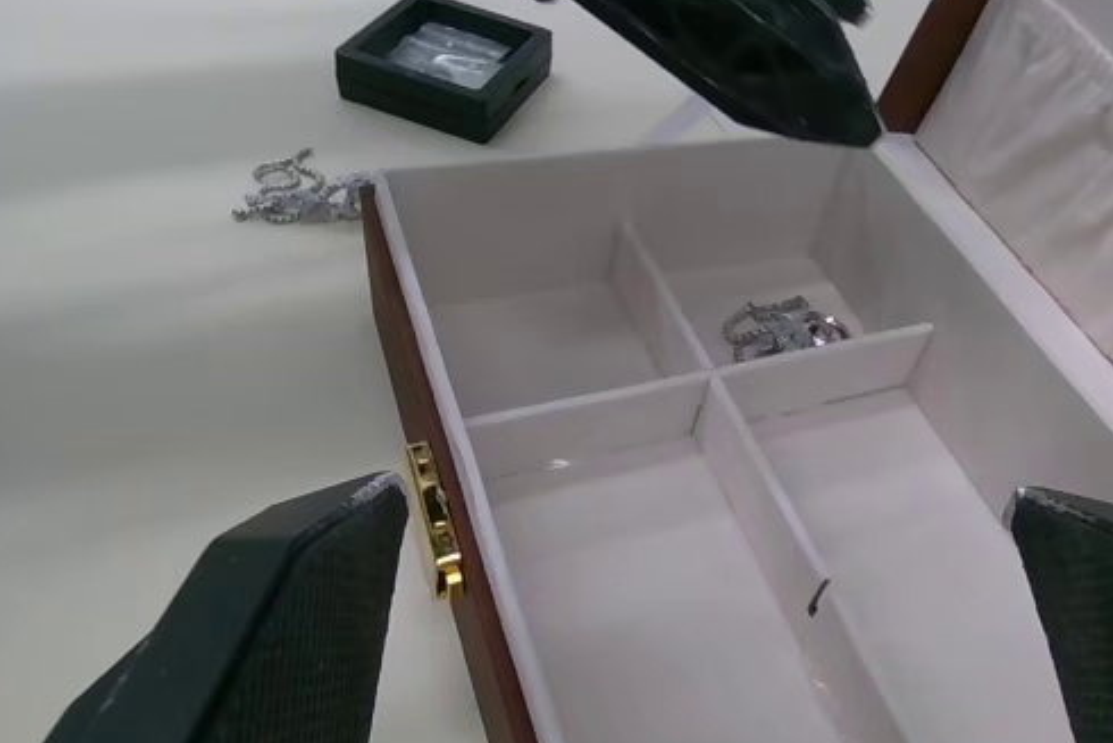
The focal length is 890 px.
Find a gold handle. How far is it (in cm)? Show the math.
Position in the image: (441, 553)
Endpoints: (421, 445), (450, 599)
Size in pixels = √((450 - 421)² + (599 - 445)²) = 157 px
Actual size ≈ 3.6 cm
Depth = focal length · actual size / size in pixels = 890 · 3.6 / 157 = 20.4 cm
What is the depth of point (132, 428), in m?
0.251
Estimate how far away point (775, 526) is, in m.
0.236
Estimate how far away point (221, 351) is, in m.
0.274
